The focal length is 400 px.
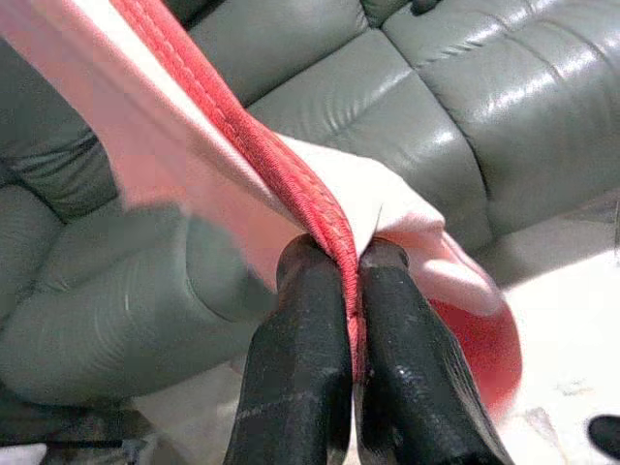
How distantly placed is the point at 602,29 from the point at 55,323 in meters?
1.121

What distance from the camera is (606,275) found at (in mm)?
779

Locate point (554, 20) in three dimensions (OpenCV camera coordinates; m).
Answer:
(0.380, -0.332, 0.609)

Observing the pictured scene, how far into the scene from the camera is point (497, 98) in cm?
58.3

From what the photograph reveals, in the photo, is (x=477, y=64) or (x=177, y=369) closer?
(x=477, y=64)

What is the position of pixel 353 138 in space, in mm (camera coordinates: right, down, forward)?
(71, -166, 691)

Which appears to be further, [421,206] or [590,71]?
[590,71]

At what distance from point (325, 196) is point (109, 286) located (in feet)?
2.842

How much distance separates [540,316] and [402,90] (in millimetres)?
534

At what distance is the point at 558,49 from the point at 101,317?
930 millimetres

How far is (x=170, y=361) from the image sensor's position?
2.760 ft

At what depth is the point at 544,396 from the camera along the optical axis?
726 millimetres

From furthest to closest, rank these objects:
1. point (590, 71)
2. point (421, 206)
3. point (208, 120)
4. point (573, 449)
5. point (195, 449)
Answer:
point (195, 449)
point (573, 449)
point (590, 71)
point (421, 206)
point (208, 120)

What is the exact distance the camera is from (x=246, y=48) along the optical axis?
0.927 m

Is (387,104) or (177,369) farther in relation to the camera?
(177,369)

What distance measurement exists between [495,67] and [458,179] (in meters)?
0.188

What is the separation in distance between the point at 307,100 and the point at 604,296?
71.8 centimetres

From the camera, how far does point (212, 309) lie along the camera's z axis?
2.403 ft

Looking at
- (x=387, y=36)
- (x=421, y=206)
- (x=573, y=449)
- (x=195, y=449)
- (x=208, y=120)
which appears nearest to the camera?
(x=208, y=120)

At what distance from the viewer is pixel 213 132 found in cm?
8.2

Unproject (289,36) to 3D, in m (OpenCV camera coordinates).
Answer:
(-0.055, -0.455, 0.906)

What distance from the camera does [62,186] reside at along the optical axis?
41.21 inches

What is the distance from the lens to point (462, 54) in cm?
68.5
